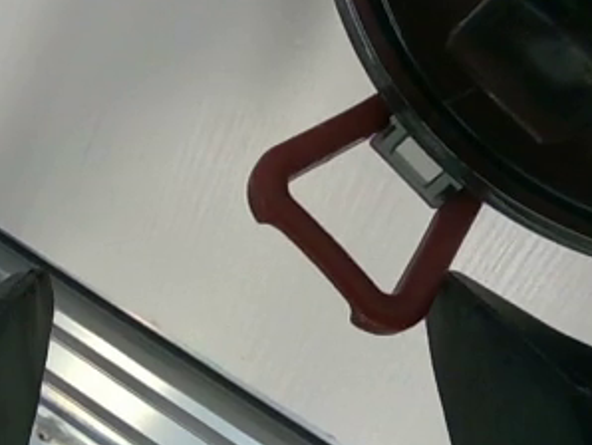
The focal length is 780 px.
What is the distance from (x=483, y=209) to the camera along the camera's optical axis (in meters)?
0.327

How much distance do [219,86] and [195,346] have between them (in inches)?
5.26

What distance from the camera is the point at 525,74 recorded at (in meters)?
0.110

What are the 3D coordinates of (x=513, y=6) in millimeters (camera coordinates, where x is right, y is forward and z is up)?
(29, 103, 29)

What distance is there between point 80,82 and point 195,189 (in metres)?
0.077

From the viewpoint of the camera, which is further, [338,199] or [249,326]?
[249,326]

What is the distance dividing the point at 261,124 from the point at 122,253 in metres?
0.105

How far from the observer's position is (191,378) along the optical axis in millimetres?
401

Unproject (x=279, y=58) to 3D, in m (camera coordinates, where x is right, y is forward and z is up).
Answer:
(-0.008, 0.332, 0.071)

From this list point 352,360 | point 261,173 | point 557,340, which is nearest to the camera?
point 557,340

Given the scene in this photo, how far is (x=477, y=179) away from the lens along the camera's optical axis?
142mm

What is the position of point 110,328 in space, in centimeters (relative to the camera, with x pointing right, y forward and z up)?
(-9.8, 40.9, -5.6)

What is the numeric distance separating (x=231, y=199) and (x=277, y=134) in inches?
1.58

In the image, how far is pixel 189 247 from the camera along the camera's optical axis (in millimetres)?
377

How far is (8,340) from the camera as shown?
12.0 centimetres

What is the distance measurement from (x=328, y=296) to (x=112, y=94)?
139 millimetres

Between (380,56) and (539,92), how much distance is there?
4.1 cm

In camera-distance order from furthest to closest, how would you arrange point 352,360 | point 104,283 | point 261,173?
point 104,283 > point 352,360 > point 261,173

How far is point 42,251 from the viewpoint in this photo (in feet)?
1.334

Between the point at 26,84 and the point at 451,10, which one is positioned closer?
the point at 451,10

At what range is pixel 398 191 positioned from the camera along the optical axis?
0.334 m

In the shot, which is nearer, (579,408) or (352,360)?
(579,408)

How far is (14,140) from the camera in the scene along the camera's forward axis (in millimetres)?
390
